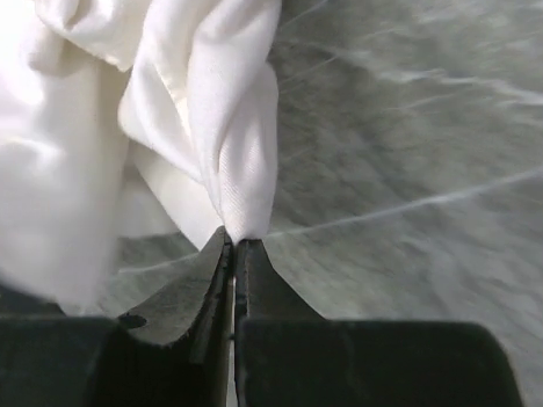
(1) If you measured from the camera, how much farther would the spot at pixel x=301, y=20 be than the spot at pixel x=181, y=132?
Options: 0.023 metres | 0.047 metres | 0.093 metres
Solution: 0.047 metres
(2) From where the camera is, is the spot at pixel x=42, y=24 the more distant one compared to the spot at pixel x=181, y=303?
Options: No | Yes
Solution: Yes
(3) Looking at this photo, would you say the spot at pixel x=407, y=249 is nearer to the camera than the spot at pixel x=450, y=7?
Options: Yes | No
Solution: No
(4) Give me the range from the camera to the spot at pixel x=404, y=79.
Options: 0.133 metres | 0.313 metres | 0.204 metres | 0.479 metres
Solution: 0.204 metres
